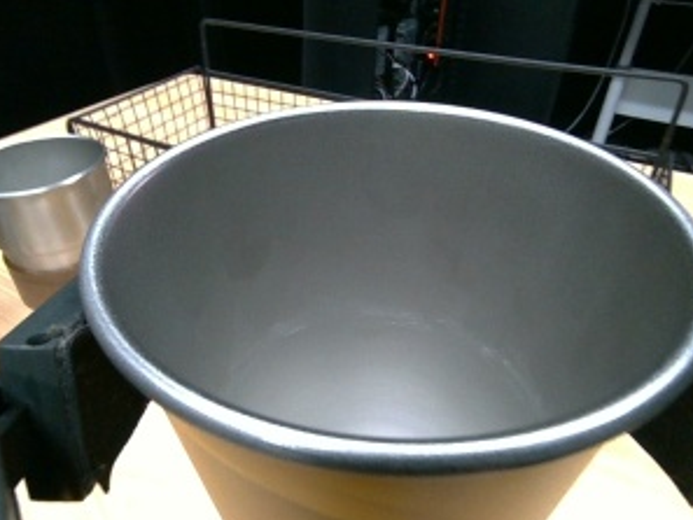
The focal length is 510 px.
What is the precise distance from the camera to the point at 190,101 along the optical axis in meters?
0.596

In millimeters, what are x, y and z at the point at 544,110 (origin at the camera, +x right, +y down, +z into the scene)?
(605, -457, 1564)

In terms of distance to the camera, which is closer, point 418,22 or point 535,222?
point 535,222

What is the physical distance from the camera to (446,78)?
6.620 ft

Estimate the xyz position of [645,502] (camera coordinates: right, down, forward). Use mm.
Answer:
(123, 100, 214)

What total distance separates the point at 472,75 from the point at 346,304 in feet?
6.360

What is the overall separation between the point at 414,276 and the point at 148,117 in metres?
0.512

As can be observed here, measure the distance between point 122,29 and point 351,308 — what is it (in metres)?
1.320

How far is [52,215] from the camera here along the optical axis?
0.874 feet

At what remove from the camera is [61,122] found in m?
0.544

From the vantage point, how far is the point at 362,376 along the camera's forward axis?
0.128 m

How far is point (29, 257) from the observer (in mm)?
278

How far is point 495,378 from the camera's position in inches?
4.51

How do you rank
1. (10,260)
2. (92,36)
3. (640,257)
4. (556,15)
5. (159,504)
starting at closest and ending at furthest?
(640,257) → (159,504) → (10,260) → (92,36) → (556,15)

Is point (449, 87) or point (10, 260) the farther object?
point (449, 87)

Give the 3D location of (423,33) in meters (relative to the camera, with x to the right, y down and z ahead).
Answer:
(0.290, -0.855, 1.911)

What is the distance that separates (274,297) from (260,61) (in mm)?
1615

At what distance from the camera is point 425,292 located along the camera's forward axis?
12.6 centimetres

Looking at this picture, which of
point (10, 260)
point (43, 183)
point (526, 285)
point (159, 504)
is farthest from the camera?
point (43, 183)

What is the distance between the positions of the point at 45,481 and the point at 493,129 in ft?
0.312

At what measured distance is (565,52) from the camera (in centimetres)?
145.7

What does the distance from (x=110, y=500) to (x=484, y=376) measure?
17.6cm

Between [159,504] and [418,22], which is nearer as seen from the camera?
[159,504]
